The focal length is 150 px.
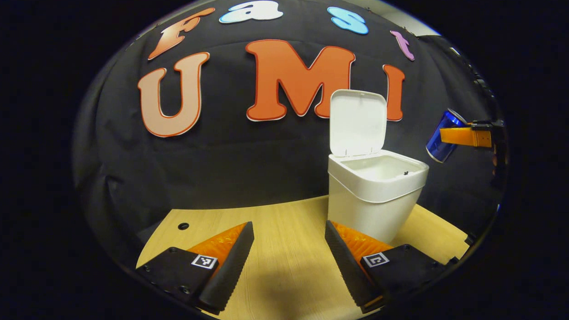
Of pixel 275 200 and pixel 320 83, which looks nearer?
pixel 320 83

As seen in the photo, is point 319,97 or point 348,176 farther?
point 319,97

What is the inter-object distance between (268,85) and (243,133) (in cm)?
17.4

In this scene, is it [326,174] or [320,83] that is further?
[326,174]

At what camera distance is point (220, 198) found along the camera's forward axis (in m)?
0.496

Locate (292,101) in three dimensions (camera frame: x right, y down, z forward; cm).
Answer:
(2.4, -19.8, 40.2)

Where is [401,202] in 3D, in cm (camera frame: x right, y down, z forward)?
(23.2, 9.5, 20.9)

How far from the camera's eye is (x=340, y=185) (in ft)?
0.968

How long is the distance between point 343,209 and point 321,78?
43.2 cm

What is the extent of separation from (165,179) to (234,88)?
438 mm

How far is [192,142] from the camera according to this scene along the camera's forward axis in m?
0.392

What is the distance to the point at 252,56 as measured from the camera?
0.317 meters

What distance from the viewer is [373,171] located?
38.1cm

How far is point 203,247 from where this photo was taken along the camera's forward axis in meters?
0.081

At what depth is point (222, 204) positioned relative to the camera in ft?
1.669

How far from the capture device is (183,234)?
1.232ft

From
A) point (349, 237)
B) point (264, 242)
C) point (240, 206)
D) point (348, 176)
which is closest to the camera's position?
point (349, 237)

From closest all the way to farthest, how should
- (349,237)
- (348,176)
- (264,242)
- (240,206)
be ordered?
(349,237), (348,176), (264,242), (240,206)

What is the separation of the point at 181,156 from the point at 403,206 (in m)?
0.632

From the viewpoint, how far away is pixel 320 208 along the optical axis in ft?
1.805

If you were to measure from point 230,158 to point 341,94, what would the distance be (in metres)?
0.391

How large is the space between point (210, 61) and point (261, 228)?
2.085 feet

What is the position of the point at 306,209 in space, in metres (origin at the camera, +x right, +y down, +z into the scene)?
(0.089, 0.223, 0.550)
